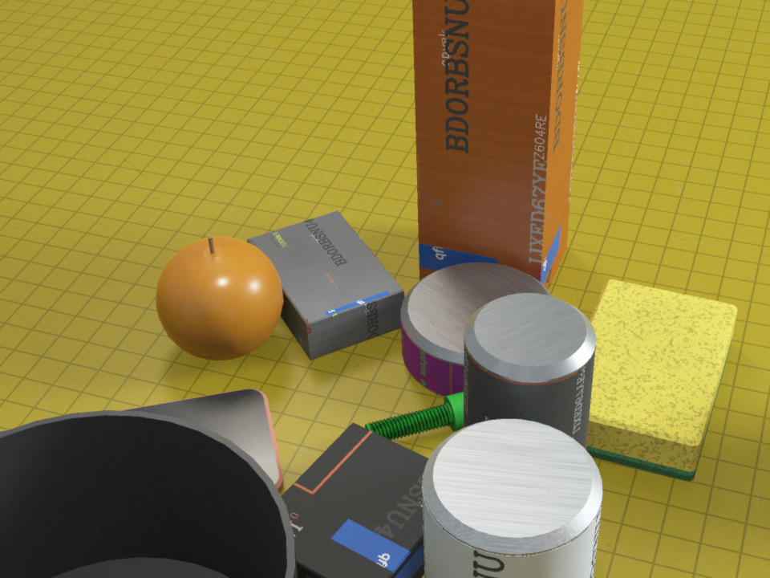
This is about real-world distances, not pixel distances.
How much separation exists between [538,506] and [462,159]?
0.27 meters

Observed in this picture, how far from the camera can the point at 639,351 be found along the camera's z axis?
64.0 cm

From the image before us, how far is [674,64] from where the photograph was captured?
926 mm

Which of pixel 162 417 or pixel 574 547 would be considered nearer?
pixel 574 547

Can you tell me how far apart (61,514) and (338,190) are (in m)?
0.33

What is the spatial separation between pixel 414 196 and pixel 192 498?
12.60 inches

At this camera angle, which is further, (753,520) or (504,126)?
(504,126)

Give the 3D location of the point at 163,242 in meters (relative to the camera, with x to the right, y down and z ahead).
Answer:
(-0.140, -0.030, 0.777)

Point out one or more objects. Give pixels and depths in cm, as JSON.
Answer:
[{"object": "box", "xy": [359, 510], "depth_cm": 56.5}]

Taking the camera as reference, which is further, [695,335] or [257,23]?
[257,23]

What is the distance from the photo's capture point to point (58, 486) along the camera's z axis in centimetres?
54.3

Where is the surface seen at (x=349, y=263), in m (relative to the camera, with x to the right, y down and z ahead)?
(-0.020, -0.014, 0.707)

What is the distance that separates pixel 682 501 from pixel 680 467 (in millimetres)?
16

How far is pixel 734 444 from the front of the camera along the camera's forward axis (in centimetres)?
62.5

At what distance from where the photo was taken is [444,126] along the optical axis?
0.65 meters

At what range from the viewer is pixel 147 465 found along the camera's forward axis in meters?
0.54

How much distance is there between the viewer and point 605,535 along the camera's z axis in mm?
583

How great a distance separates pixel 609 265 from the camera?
74.2cm
